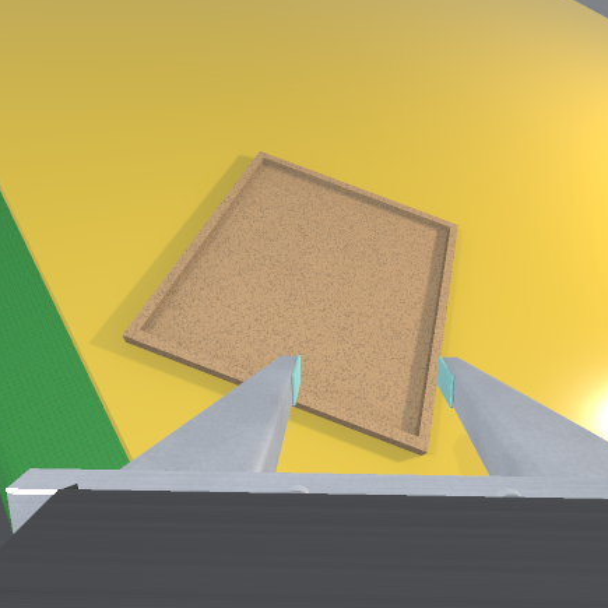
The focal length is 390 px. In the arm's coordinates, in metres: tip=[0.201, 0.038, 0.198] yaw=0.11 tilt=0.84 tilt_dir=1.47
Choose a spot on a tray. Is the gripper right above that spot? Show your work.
Tray: pixel (313, 298)
Spot straight below the gripper: (307, 454)
Error right in the picture: about -0.002 m
Error up in the picture: about 0.117 m
Picture right, in the arm's axes = (cos(yaw), sin(yaw)) = (cos(0.11), sin(0.11)) = (0.994, 0.110)
Picture up, in the arm's axes = (-sin(yaw), cos(yaw)) = (-0.110, 0.994)
Move = error right * picture right + error up * picture up = -0.002 * (0.994, 0.110) + 0.117 * (-0.110, 0.994) = (-0.015, 0.116) m
Target = tip + move = (0.201, 0.038) + (-0.015, 0.116) = (0.186, 0.154) m
Distance to move = sqrt((-0.015)^2 + 0.116^2) = 0.117 m
Lined up (within 0.02 m)? 0.117 >= 0.02, so no
